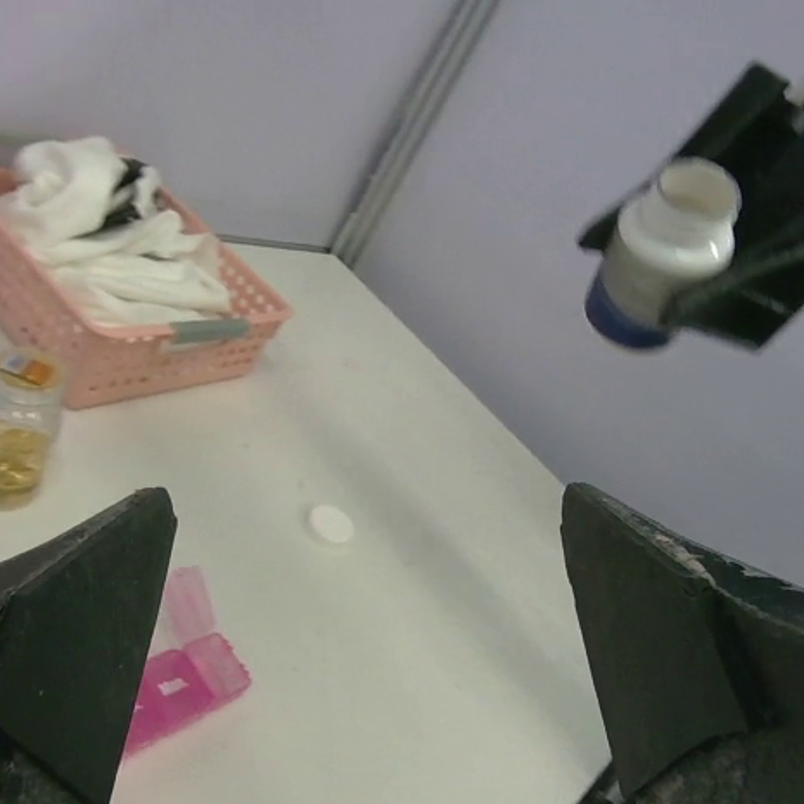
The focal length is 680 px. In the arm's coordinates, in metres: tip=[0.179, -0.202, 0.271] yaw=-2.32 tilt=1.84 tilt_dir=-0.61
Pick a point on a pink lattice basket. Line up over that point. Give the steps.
Pink lattice basket: pixel (116, 363)
Where the gripper would land: below the picture
Gap right in the picture ≈ -0.097 m
Gap up in the picture ≈ 0.321 m
Picture right, in the arm's axes = (cos(yaw), sin(yaw)) = (cos(-2.32), sin(-2.32)) = (-0.681, -0.732)
Picture up, in the arm's axes = (-sin(yaw), cos(yaw)) = (0.732, -0.681)
Move = gap right · picture right + gap up · picture up = -0.097 · (-0.681, -0.732) + 0.321 · (0.732, -0.681) = (0.301, -0.148) m
Goal = tip + move = (0.179, -0.202) + (0.301, -0.148) = (0.480, -0.350) m
Distance to move = √(0.301² + (-0.148)²) = 0.335 m
Lined up before the move (within 0.02 m)? 0.335 ≥ 0.02, so no
